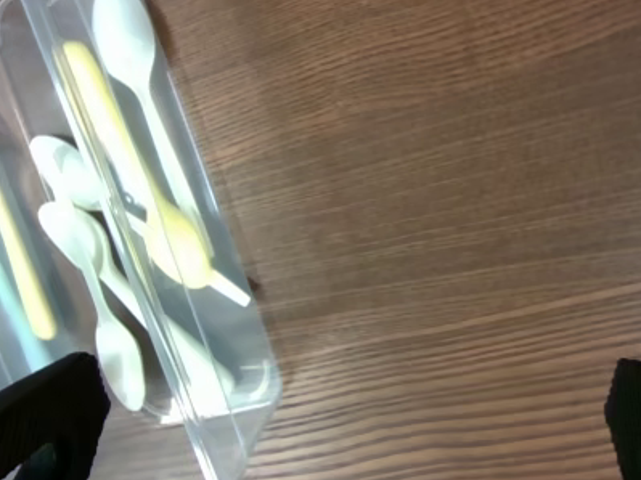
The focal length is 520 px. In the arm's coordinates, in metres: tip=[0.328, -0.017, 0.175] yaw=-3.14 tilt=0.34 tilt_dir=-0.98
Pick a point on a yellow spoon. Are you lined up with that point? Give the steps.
Yellow spoon: pixel (175, 248)
Spot straight below the gripper: (425, 205)
Error right in the image ~ -0.138 m
Error up in the image ~ -0.028 m
Image right, in the arm's axes = (cos(yaw), sin(yaw)) = (cos(-3.14), sin(-3.14)) = (-1.000, -0.002)
Image up, in the arm's axes = (-sin(yaw), cos(yaw)) = (0.002, -1.000)
Move = error right * image right + error up * image up = -0.138 * (-1.000, -0.002) + (-0.028) * (0.002, -1.000) = (0.138, 0.028) m
Goal = tip + move = (0.328, -0.017) + (0.138, 0.028) = (0.466, 0.011) m
Length of the move = sqrt(0.138**2 + 0.028**2) = 0.141 m
Lined up (within 0.02 m)? 0.141 >= 0.02, so no
